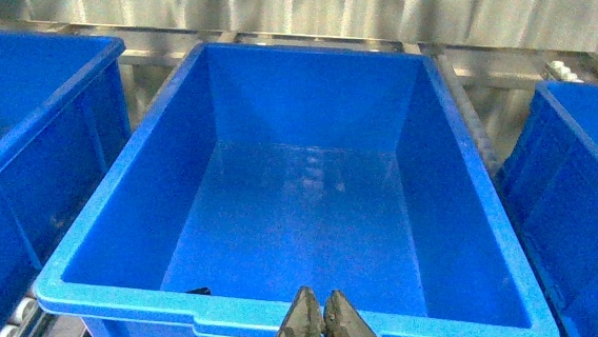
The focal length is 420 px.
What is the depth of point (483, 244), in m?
0.358
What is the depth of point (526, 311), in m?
0.278
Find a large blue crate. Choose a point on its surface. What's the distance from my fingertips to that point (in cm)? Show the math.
Where the fingertips would meet: pixel (317, 297), depth ≈ 10.2 cm
Large blue crate: pixel (279, 171), depth ≈ 69.8 cm
Ahead = object depth - fingertip depth = 69.8 - 10.2 = 59.6 cm
Right of the fingertips ≈ -1.1 cm
Down from the fingertips ≈ -8.5 cm
Distance = sqrt(ahead^2 + right^2 + down^2) = sqrt(59.6^2 + (-1.1)^2 + (-8.5)^2) = 60.2 cm
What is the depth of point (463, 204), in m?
0.413
